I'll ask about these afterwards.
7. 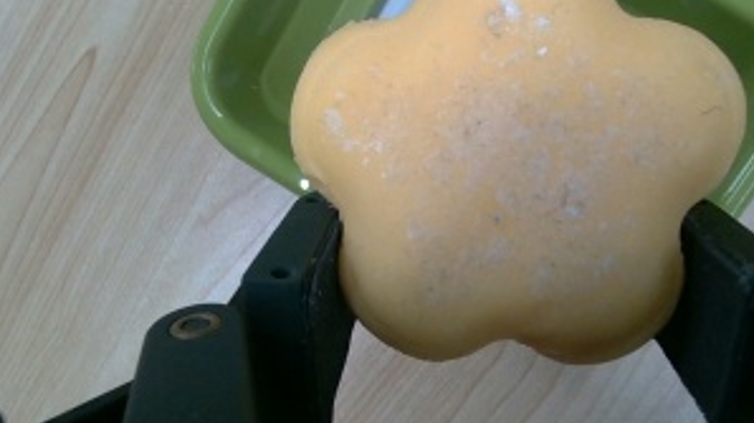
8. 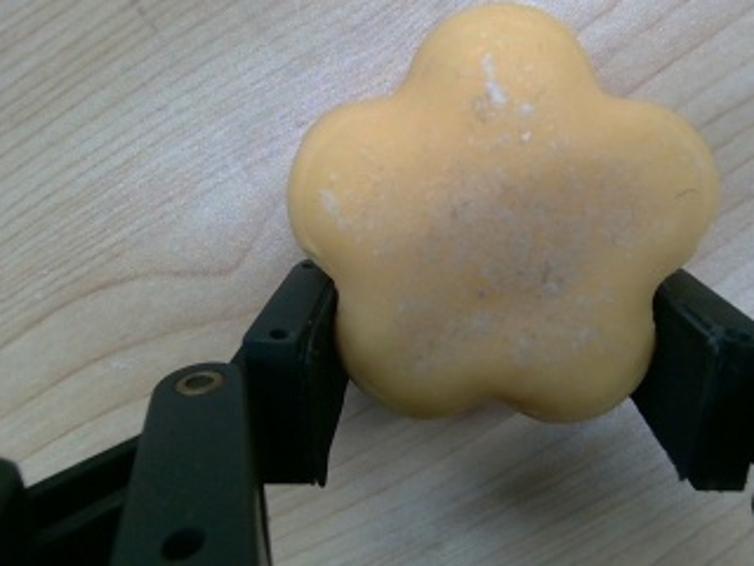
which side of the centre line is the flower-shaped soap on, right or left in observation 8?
right
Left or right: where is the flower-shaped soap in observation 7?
right
